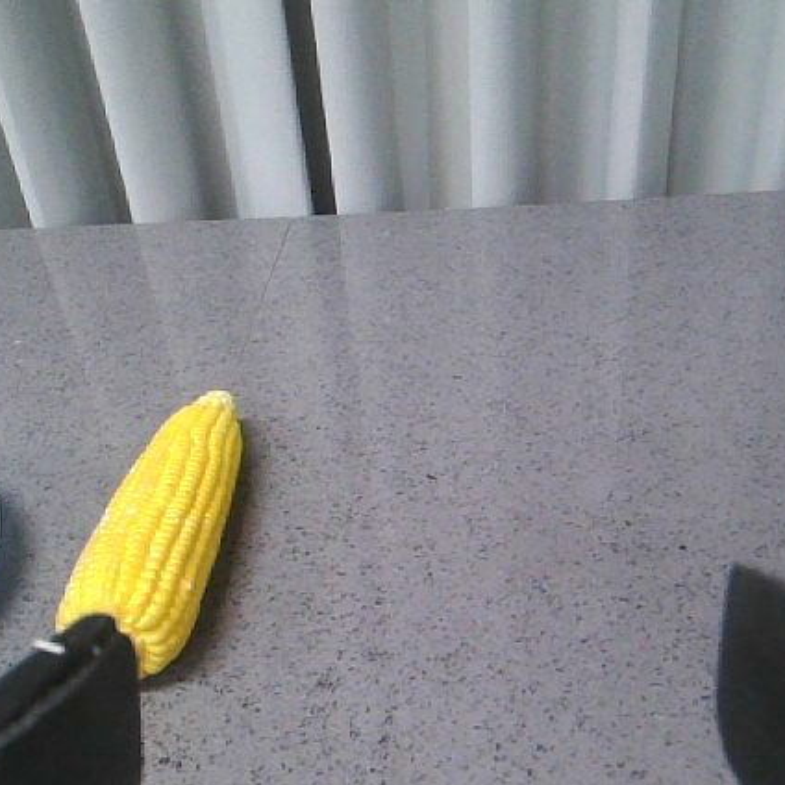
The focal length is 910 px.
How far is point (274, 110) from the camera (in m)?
0.721
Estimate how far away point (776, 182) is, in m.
0.742
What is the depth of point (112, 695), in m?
0.107
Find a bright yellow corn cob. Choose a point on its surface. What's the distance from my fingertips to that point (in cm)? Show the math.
Where the fingertips would meet: pixel (439, 673), depth ≈ 11.7 cm
Bright yellow corn cob: pixel (149, 556), depth ≈ 35.8 cm
Ahead = object depth - fingertip depth = 35.8 - 11.7 = 24.1 cm
Right of the fingertips ≈ -10.7 cm
Down from the fingertips ≈ 2.0 cm
Total distance = √(ahead² + right² + down²) = √(24.1² + (-10.7)² + 2.0²) = 26.4 cm
